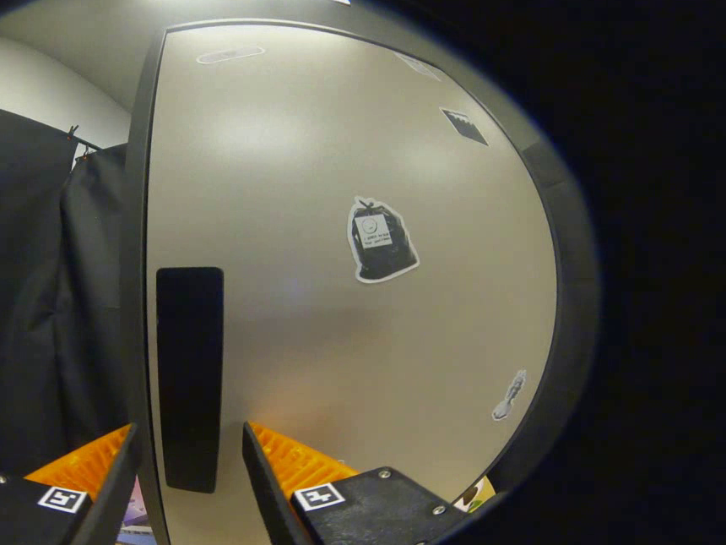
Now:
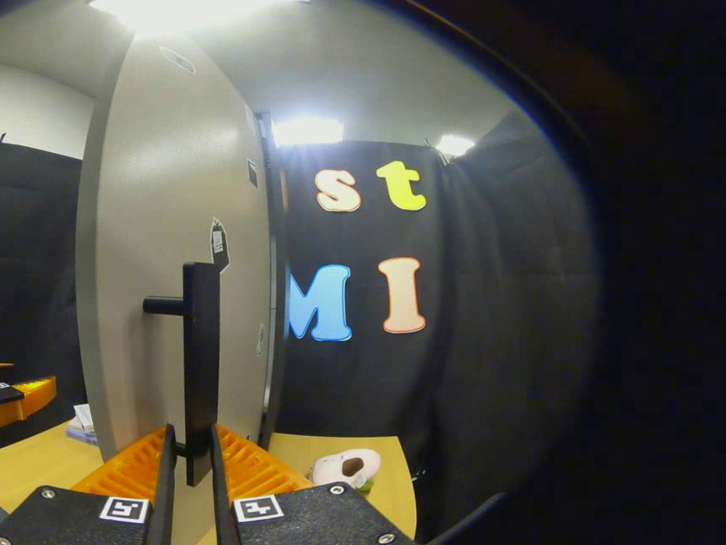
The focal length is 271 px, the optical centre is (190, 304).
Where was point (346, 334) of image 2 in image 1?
hidden
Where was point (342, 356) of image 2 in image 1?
hidden
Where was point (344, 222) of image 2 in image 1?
hidden
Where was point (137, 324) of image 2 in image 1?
moved
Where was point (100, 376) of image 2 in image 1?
moved
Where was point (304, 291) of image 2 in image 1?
hidden
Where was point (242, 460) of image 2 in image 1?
on the gripper
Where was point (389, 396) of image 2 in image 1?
hidden
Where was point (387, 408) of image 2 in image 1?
hidden
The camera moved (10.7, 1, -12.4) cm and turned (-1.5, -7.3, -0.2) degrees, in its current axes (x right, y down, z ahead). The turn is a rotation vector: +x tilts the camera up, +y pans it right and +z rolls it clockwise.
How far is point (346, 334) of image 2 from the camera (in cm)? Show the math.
In image 1: hidden, so can't triangulate
Depth by eye ≈ 78.4 cm
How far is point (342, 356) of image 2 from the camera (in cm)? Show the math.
In image 1: hidden, so can't triangulate
Depth by eye ≈ 78.3 cm
